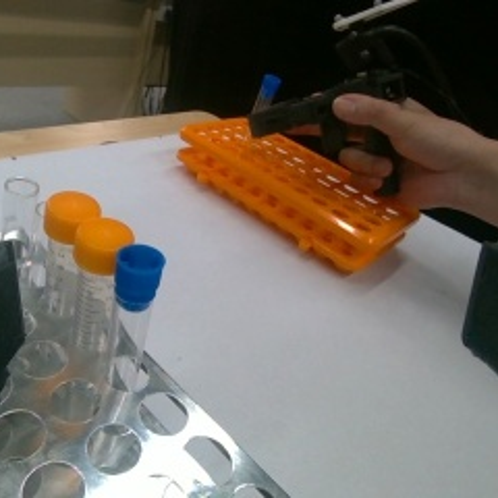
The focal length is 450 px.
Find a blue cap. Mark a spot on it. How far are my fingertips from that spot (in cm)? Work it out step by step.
Where the fingertips would meet: at (234, 257), depth ≈ 11.2 cm
Blue cap: at (137, 258), depth ≈ 15.7 cm
Ahead = object depth − fingertip depth = 15.7 − 11.2 = 4.5 cm
Right of the fingertips ≈ -3.0 cm
Down from the fingertips ≈ 0.1 cm
Straight-line distance = √(ahead² + right² + down²) = √(4.5² + (-3.0)² + 0.1²) = 5.4 cm
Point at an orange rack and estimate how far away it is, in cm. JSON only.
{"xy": [345, 223], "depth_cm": 39.6}
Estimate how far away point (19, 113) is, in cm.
216.3
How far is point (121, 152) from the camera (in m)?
0.52
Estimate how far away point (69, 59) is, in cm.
164.5
